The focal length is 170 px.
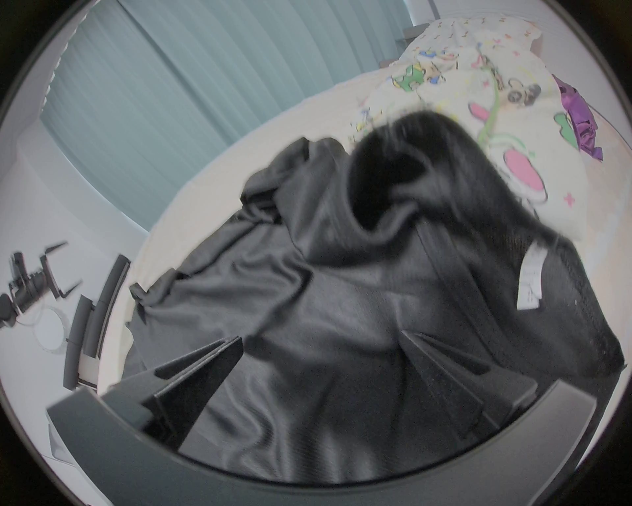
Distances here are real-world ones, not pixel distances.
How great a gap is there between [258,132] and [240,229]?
65.1 cm

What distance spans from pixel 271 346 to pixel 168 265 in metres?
0.323

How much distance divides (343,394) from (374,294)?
0.054m

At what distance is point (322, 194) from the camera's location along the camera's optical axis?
112mm

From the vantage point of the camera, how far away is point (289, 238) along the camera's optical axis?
0.467 ft

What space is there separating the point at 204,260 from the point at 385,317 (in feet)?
0.666

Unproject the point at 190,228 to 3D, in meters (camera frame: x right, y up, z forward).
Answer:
(-0.262, 0.052, 0.308)

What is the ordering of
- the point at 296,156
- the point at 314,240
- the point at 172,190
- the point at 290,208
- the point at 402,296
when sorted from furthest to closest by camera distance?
1. the point at 172,190
2. the point at 296,156
3. the point at 290,208
4. the point at 314,240
5. the point at 402,296

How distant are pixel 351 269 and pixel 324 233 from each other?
0.027 metres

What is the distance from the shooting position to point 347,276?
10.1cm

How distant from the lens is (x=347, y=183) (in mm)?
95

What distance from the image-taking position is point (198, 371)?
52mm

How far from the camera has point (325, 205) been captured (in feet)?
0.338

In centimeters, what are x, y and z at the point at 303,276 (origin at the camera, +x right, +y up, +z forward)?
(-0.8, -1.5, 11.1)

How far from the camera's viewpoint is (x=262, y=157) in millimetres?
327

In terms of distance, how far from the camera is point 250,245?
0.161m

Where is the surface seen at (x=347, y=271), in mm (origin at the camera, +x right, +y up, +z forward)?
(19, -11, 102)

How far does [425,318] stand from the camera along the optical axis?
72 mm

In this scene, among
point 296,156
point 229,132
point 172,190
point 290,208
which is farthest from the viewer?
point 172,190

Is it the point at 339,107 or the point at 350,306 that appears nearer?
the point at 350,306

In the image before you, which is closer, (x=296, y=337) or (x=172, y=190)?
(x=296, y=337)

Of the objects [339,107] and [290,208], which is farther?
[339,107]

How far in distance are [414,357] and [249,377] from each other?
0.098 metres
